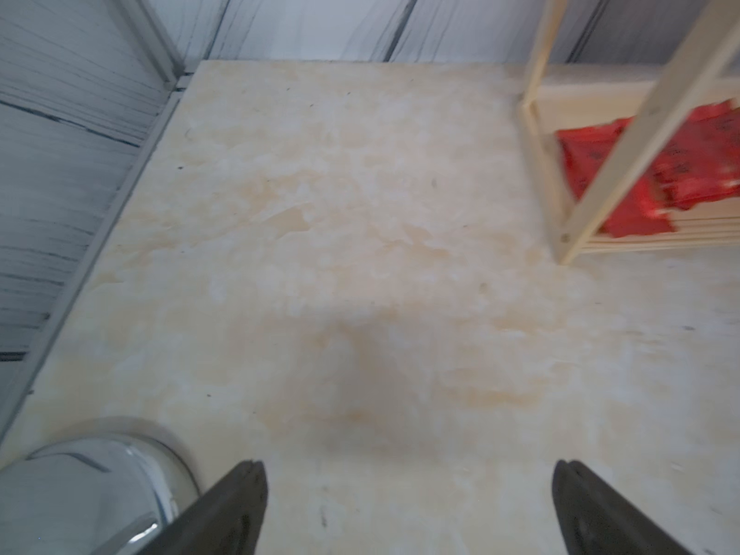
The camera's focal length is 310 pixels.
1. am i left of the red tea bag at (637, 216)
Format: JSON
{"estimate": true}
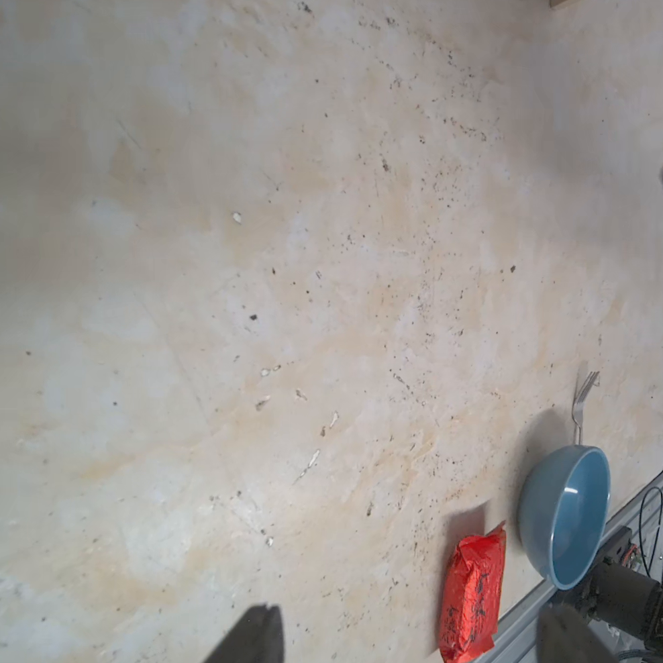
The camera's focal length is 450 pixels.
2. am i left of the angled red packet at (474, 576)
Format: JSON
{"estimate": true}
